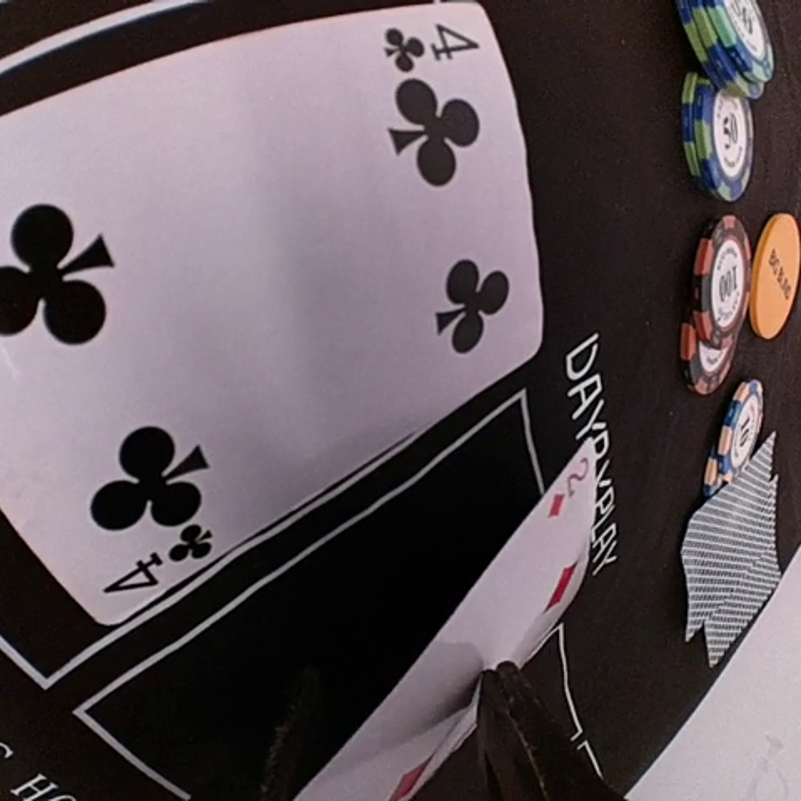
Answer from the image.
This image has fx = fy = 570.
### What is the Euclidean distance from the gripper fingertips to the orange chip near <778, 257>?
7.5 in.

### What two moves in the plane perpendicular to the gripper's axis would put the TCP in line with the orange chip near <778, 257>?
Right by 5.5 in and up by 2.4 in.

